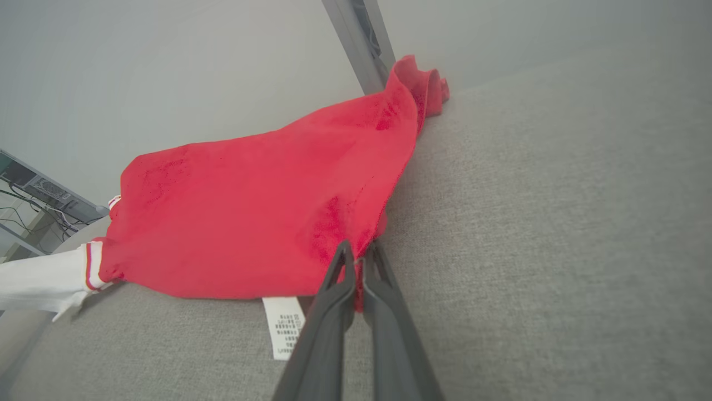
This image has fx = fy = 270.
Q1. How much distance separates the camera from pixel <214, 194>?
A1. 0.224 m

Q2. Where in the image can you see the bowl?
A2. not visible

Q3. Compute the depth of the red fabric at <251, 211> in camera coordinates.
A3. 0.199 m

